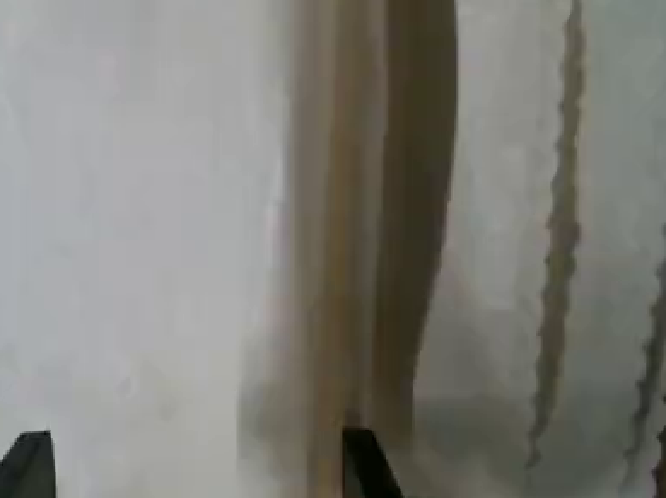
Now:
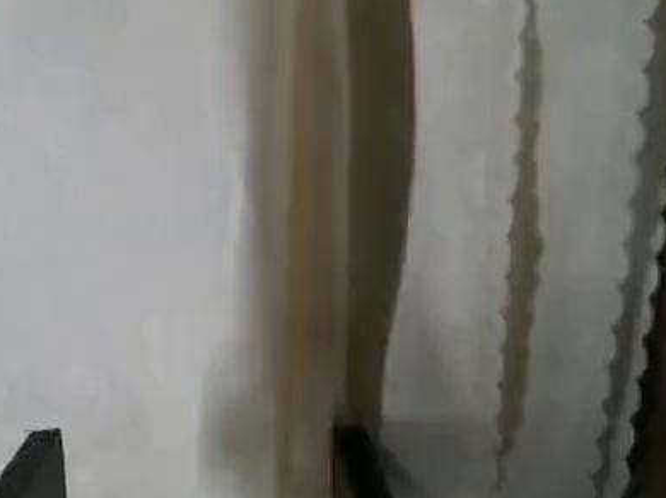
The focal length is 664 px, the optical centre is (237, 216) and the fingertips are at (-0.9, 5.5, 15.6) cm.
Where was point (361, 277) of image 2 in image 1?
[396, 263]
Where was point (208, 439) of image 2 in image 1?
[244, 421]
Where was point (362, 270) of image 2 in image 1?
[399, 256]
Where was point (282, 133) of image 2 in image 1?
[322, 119]
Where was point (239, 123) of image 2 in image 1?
[280, 113]
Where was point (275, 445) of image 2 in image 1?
[307, 430]
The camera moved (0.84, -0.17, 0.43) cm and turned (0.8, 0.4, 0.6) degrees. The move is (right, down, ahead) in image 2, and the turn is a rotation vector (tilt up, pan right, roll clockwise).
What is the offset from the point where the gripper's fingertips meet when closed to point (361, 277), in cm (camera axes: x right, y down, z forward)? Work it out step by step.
Match in image 1: (396, 263)
Lens distortion: small
Corrected for the turn = (396, 263) rotated by (-0.8, -0.4, -0.6) degrees = (392, 271)
Disparity in x = 392 − 361 = 31 px
Pixels from centre = 392 − 237 = 155 px
Depth = (focal length × move right − pixels from centre × move ahead) / disparity = (664 × 0.84 − 155 × 0.43) / 31 = (557.76 − 66.65) / 31 = 491.11 / 31 = 15.8 cm
Right of the camera = (x − centre x) × depth / focal length = (361 − 237) × 15.8 / 664 = 3.0 cm
Down from the camera = (y − centre y) × depth / focal length = (277 − 216) × 15.8 / 664 = 1.5 cm
From the fingertips = (right, down, depth) − fingertips = (3.0, 1.5, 15.8) − (-0.9, 5.5, 15.6) = (3.9, -4.0, 0.2) cm
Between the fingers? no
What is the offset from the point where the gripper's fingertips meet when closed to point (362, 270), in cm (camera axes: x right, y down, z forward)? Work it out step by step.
Match in image 1: (399, 256)
Lens distortion: small
Corrected for the turn = (399, 256) rotated by (-0.8, -0.4, -0.6) degrees = (395, 264)
Disparity in x = 395 − 362 = 33 px
Pixels from centre = 395 − 237 = 158 px
Depth = (focal length × move right − pixels from centre × move ahead) / disparity = (664 × 0.84 − 158 × 0.43) / 33 = (557.76 − 67.94) / 33 = 489.82 / 33 = 14.8 cm
Right of the camera = (x − centre x) × depth / focal length = (362 − 237) × 14.8 / 664 = 2.8 cm
Down from the camera = (y − centre y) × depth / focal length = (270 − 216) × 14.8 / 664 = 1.2 cm
From the fingertips = (right, down, depth) − fingertips = (2.8, 1.2, 14.8) − (-0.9, 5.5, 15.6) = (3.7, -4.3, -0.8) cm
Between the fingers? no
